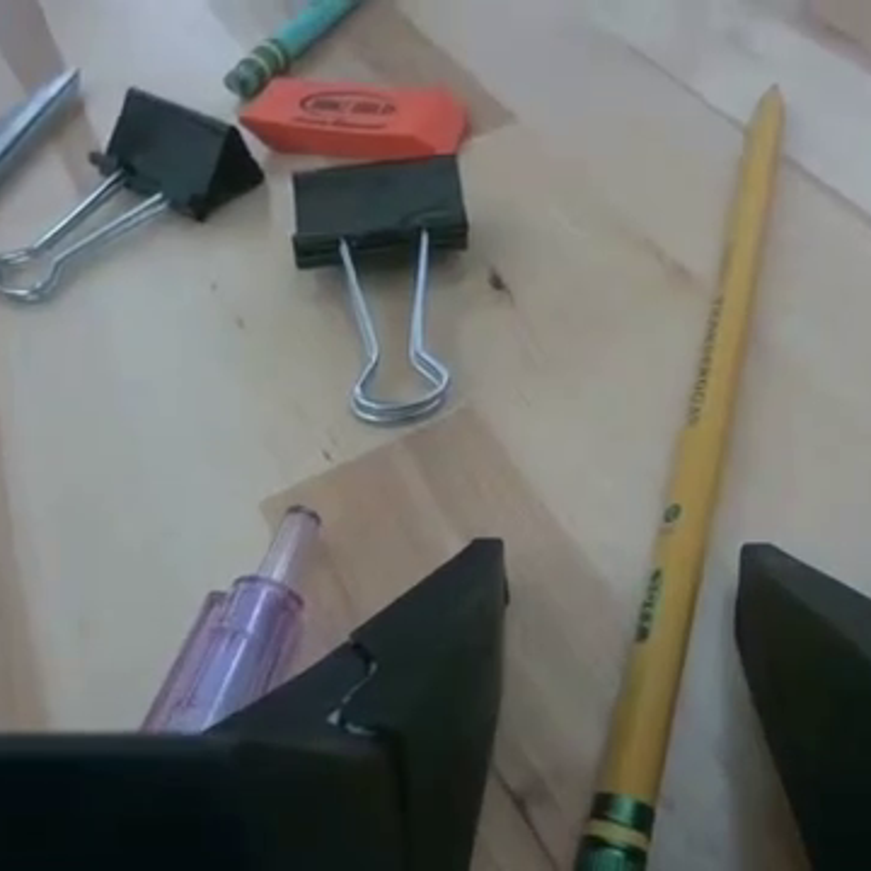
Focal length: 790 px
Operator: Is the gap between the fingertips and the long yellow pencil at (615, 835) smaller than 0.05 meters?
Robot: Yes.
